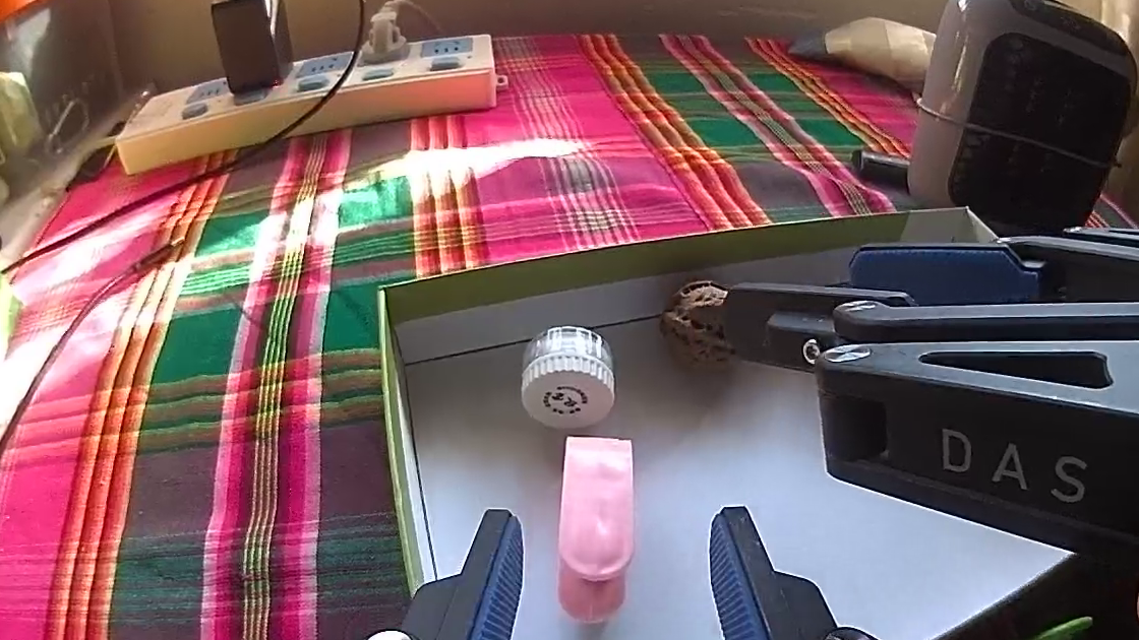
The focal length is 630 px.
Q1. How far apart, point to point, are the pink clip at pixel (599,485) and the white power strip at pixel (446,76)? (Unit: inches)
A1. As the crow flies, the pink clip at pixel (599,485) to the white power strip at pixel (446,76) is 10.9 inches.

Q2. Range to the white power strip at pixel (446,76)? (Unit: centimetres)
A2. Relative to the camera, the white power strip at pixel (446,76) sits at a depth of 32.5 centimetres.

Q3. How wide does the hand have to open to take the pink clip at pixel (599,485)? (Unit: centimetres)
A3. The real width of the pink clip at pixel (599,485) is roughly 1.7 centimetres.

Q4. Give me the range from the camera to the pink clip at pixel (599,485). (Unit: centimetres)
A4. Measured from the camera, the pink clip at pixel (599,485) is 15.3 centimetres away.

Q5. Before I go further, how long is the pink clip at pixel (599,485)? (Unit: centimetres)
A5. The longest side of the pink clip at pixel (599,485) is approximately 4.8 centimetres.

